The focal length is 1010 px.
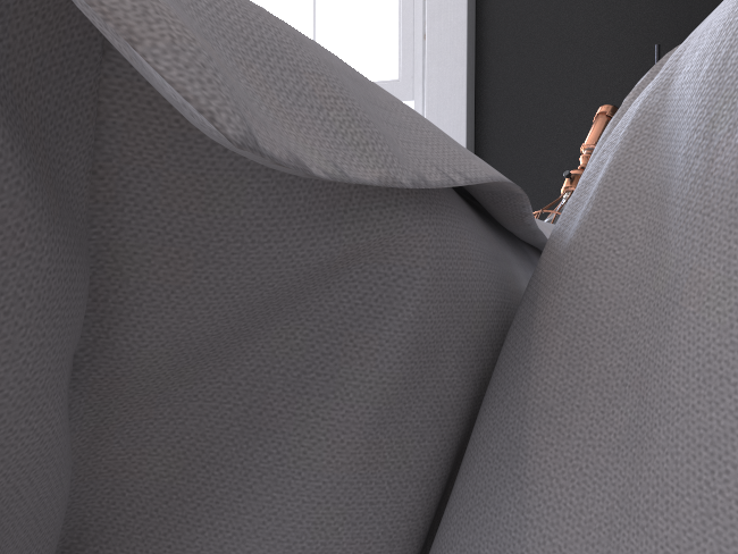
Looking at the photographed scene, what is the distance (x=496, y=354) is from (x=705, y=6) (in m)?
4.04

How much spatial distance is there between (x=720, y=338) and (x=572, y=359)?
2.6 inches

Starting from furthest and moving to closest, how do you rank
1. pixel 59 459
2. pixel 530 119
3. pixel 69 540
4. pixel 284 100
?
pixel 530 119, pixel 69 540, pixel 59 459, pixel 284 100

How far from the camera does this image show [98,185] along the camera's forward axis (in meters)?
0.26

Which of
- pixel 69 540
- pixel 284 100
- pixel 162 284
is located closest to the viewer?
pixel 284 100

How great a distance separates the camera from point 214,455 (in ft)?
1.07

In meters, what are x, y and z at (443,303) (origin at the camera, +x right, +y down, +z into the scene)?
(0.02, 0.01, 0.34)

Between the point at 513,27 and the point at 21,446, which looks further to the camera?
the point at 513,27

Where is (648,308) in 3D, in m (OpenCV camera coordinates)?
(0.08, 0.01, 0.29)

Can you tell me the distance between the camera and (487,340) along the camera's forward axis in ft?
1.20

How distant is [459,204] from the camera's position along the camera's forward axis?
364 millimetres

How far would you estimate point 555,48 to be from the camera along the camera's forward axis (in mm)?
4246

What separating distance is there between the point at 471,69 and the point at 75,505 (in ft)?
13.5

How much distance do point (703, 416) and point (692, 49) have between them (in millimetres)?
138

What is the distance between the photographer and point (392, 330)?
12.7 inches

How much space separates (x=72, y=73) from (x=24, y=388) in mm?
73

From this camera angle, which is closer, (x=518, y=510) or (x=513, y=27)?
(x=518, y=510)

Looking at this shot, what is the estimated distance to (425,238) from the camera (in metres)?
0.32

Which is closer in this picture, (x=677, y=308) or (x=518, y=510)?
(x=677, y=308)

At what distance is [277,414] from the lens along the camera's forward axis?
32 cm

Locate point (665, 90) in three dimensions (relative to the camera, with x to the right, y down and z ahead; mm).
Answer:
(98, -62, 338)

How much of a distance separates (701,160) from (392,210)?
0.09m

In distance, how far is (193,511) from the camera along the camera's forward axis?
1.06 feet
